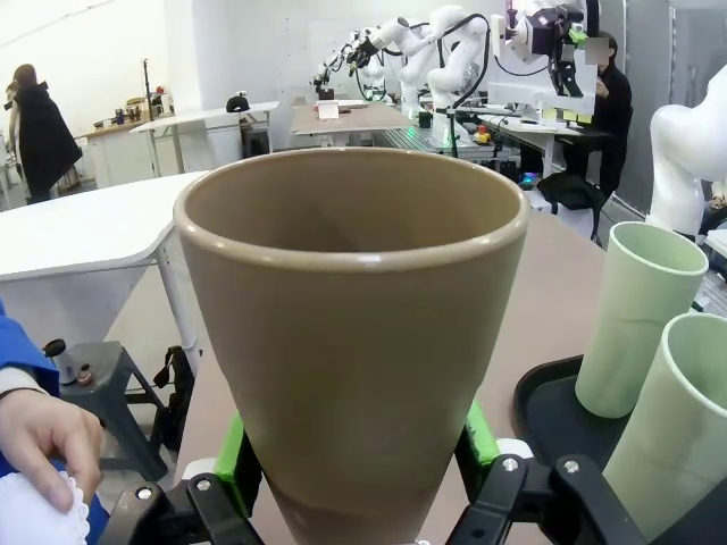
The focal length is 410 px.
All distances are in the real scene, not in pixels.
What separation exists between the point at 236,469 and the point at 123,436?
126.5 centimetres

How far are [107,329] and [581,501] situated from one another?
7.781ft

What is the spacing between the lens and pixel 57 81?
354.8 cm

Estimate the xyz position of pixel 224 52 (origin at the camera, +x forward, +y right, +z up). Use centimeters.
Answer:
(370.4, -142.7, 232.7)

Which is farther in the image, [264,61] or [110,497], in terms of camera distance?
[264,61]

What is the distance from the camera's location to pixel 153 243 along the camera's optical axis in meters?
0.728

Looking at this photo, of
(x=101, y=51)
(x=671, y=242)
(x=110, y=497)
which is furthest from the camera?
(x=101, y=51)

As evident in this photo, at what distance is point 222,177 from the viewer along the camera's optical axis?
0.314ft

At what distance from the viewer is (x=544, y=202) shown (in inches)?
75.64

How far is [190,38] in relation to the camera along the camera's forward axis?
2795 millimetres

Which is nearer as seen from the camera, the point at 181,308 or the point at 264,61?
the point at 181,308

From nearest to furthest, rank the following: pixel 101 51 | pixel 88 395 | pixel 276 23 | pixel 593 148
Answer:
pixel 88 395 < pixel 593 148 < pixel 101 51 < pixel 276 23

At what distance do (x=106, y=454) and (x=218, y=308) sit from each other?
1.581 metres

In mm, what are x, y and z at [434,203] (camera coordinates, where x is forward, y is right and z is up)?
(112, 20, 20)

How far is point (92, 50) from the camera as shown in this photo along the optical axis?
3.462 metres

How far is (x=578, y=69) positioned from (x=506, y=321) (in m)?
1.961

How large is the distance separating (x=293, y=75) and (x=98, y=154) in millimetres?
2467

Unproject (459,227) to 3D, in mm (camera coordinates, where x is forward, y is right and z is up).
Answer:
(107, 26, 13)

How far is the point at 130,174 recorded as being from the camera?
3346 millimetres

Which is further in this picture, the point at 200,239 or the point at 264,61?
the point at 264,61

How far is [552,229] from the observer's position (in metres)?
0.662

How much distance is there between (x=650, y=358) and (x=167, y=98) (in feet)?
14.261

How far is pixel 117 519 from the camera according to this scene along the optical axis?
0.073 m
